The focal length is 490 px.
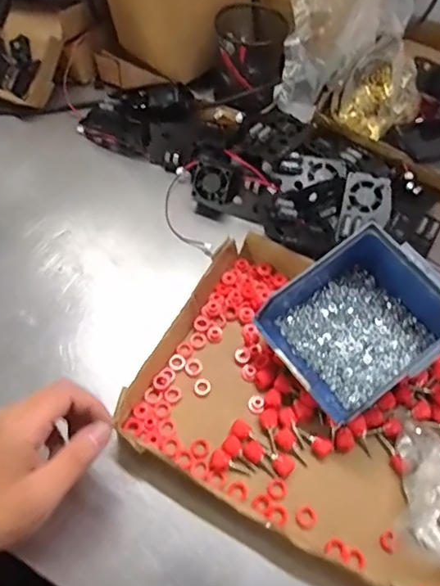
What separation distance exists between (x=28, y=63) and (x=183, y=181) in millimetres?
254

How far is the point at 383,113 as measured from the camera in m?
0.604

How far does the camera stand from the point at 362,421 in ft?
1.401

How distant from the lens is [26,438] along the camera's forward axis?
0.321 meters

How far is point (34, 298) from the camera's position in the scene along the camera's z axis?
19.45 inches

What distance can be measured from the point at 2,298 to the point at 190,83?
1.206 ft

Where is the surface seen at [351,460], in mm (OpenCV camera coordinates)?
(115, 147, 418)

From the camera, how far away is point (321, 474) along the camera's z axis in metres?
0.413

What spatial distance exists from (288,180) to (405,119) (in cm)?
18.7

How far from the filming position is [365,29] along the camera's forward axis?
584 mm

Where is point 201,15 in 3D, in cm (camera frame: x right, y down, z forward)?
(-2.1, -32.8, 58.7)

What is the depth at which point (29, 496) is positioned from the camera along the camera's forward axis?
0.310 meters

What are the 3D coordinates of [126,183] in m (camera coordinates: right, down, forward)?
(-0.111, -0.129, 0.582)

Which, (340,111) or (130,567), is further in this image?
(340,111)

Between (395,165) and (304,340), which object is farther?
(395,165)

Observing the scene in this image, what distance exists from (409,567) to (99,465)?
0.265 metres

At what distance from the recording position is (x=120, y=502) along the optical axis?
392 mm

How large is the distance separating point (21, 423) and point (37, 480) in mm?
39

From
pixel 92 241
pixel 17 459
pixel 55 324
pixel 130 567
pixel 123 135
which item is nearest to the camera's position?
pixel 17 459

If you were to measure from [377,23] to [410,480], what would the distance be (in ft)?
1.672

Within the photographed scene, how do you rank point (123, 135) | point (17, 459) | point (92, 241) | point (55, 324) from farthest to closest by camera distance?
point (123, 135)
point (92, 241)
point (55, 324)
point (17, 459)

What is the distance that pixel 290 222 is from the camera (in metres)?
0.500

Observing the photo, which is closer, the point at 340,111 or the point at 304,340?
the point at 304,340
